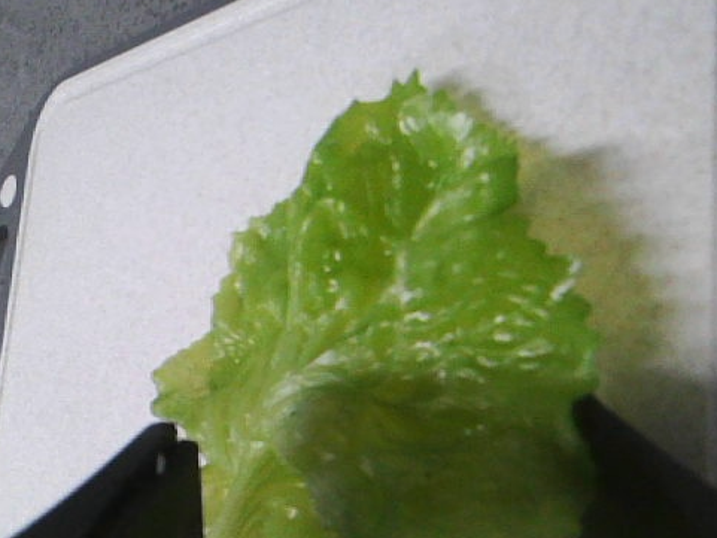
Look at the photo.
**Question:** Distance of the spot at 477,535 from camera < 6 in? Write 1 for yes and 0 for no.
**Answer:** 1

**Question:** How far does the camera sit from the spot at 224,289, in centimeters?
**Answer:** about 18.6 cm

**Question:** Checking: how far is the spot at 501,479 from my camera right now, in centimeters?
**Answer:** about 10.8 cm

